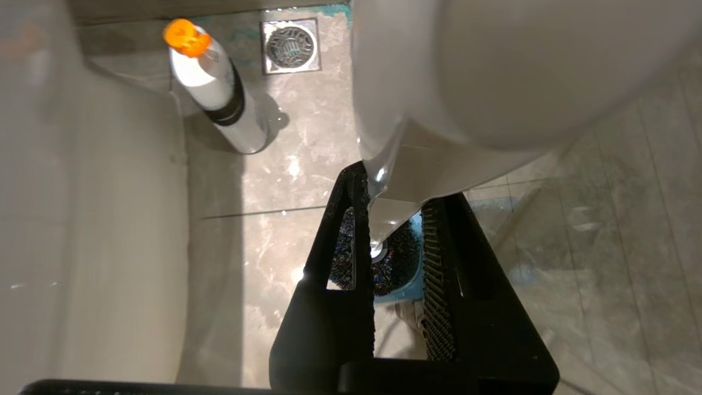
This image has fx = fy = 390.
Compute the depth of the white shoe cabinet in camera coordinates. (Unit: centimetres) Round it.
no white shoe cabinet in view

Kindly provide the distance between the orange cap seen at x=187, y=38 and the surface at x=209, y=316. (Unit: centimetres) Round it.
about 41 cm

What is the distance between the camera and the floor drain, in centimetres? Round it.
about 69 cm

